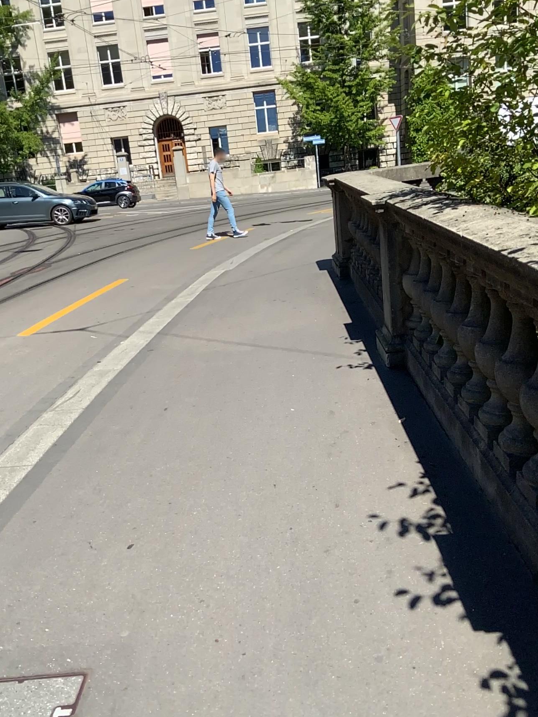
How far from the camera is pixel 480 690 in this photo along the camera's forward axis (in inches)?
69.0

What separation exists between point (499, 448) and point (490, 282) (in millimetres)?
622

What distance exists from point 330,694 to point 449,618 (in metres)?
0.46

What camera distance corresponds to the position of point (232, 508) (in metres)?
2.82

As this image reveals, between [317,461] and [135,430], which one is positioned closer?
[317,461]

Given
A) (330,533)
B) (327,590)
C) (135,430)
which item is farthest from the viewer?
(135,430)

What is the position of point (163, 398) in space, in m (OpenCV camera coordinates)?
(-0.68, 0.26, 4.29)

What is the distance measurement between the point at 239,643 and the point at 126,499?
3.78ft

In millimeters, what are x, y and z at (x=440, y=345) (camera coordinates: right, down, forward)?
(916, -69, 3590)

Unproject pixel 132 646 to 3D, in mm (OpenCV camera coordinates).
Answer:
(-428, 902, 2081)

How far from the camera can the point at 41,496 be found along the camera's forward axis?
3.12m

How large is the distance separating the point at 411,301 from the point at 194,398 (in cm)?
147

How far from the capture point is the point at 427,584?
219 centimetres

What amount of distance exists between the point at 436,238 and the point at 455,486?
1193 millimetres

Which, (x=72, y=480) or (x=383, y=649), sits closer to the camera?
(x=383, y=649)

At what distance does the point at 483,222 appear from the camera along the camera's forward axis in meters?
2.38

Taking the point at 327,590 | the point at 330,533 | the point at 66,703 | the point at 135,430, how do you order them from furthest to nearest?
1. the point at 135,430
2. the point at 330,533
3. the point at 327,590
4. the point at 66,703

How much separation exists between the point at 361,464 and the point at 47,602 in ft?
4.79

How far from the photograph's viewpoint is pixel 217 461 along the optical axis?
129 inches

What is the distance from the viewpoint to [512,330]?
232 centimetres

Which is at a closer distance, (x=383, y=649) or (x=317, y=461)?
(x=383, y=649)

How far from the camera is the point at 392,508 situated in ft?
8.75

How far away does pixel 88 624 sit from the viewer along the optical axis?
86.9 inches
